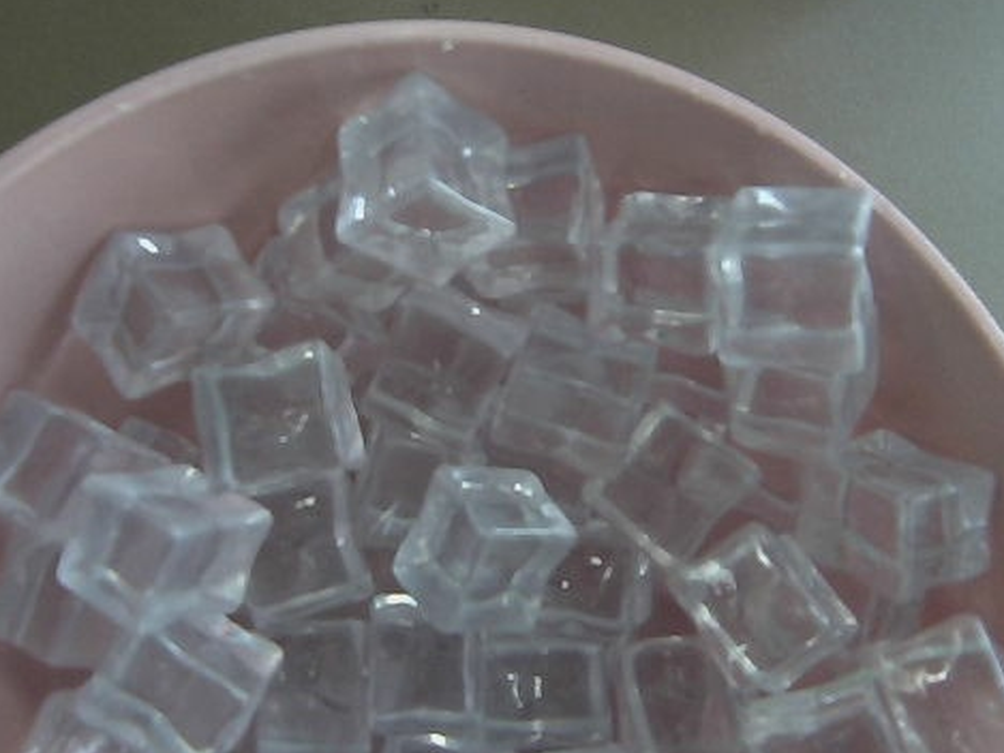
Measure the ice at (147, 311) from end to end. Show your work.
Physical size ≈ 2.9 cm
Edge pixels: (95, 347), (237, 249)
Size in pixels = sqrt((237 - 95)^2 + (347 - 249)^2) = 173 px
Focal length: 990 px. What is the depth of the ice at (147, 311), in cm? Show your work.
Depth = focal length * physical size / size in pixels = 990 * 2.9 / 173 = 16.6 cm
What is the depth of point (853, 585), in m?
0.177
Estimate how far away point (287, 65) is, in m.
0.145
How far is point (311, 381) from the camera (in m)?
0.176
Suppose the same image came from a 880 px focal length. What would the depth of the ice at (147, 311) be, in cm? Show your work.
Depth = focal length * physical size / size in pixels = 880 * 2.9 / 173 = 14.8 cm
